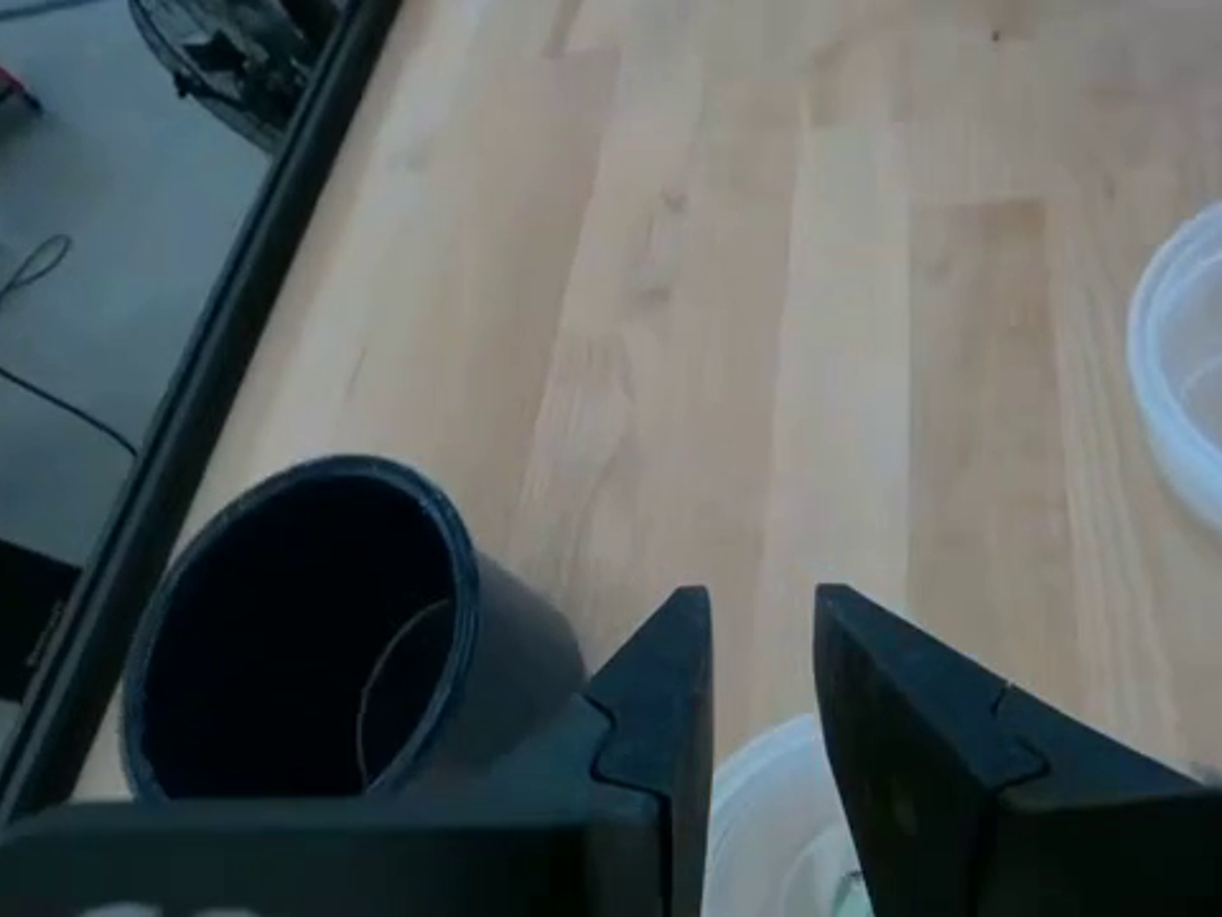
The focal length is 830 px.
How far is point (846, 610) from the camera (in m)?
0.096
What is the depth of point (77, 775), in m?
0.311
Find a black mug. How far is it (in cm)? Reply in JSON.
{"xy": [352, 661], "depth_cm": 27.7}
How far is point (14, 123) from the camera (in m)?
2.813
